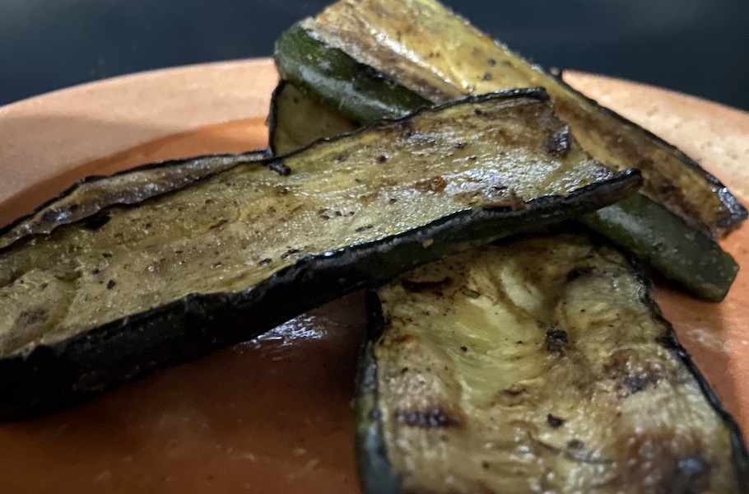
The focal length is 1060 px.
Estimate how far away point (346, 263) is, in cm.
20.0
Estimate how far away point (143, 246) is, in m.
0.206
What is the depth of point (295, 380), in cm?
21.5
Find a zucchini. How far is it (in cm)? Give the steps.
Position in the image: (627, 234)
Edges: (281, 36), (732, 280)
Size in the image = √((732 − 281)² + (280 − 36)²) = 513 px
True size ≈ 11.5 cm
Depth = focal length × true size / size in the image = 1060 × 11.5 / 513 = 23.8 cm
